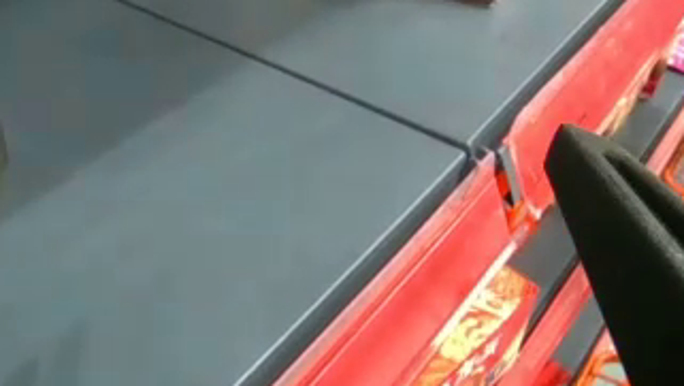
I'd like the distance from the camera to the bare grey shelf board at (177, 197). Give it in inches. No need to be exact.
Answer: 11
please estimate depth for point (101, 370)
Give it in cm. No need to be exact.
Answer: 21
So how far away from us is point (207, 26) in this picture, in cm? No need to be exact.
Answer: 38
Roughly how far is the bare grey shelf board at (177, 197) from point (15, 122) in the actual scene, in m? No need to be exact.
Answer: 0.10
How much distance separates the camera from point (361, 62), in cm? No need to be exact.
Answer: 36
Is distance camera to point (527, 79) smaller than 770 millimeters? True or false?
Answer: true
